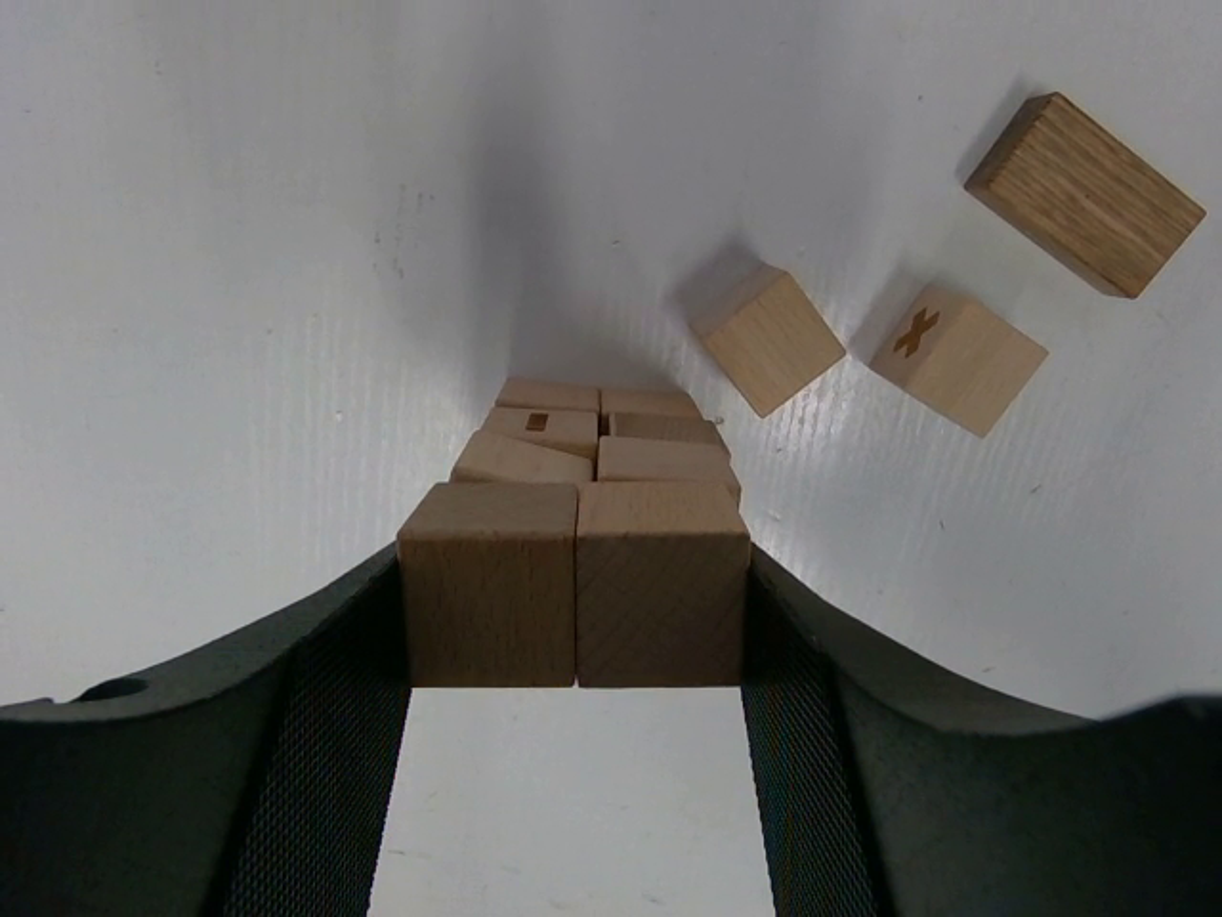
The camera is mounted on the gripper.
Prompt: Which way should I push the darker oblong block at pixel (1085,193) to get it closer to the tower: right or left, from the camera's view?
Response: left

Prompt: Is the darker oblong block at pixel (1085,193) closer to the image's right edge than to its left edge?
Response: yes

Prompt: If motion from the plain cube at pixel (768,339)'s position to the tower's position continued one more equal step, would it end up to the right or left of the tower?
Response: left

